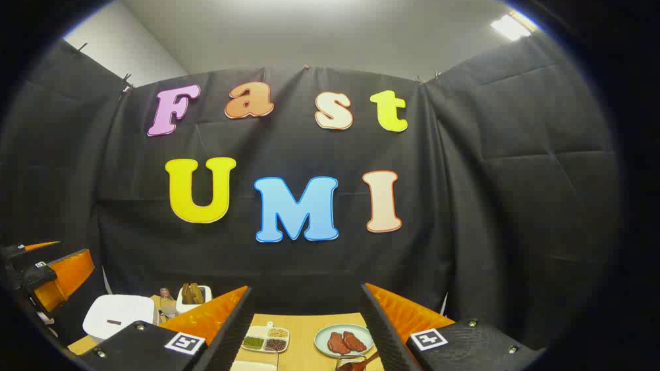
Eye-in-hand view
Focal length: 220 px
(1) If I'm looking through this camera, how far away is the surface at [473, 228], in metres? Answer in JSON.
Solution: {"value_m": 0.734}
(2) Less than 2 meters between the lens and the surface at [376, 246]? Answer in JSON.
Solution: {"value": true}
(3) What's the depth of the surface at [336, 300] in this frame, in metres? Answer in JSON.
Solution: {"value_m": 0.807}
(4) 0.4 meters: is the surface at [255, 110] farther than that from the camera? Answer in JSON.
Solution: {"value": true}
